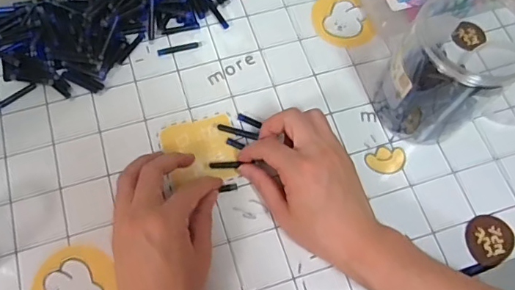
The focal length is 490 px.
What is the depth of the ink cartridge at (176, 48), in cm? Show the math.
Edges: (157, 53), (200, 44)
Real size: about 5.0 cm
Size in pixels = sqrt((200 - 157)^2 + (53 - 44)^2) = 44 px
Depth = focal length * real size / size in pixels = 490 * 5.0 / 44 = 55.7 cm
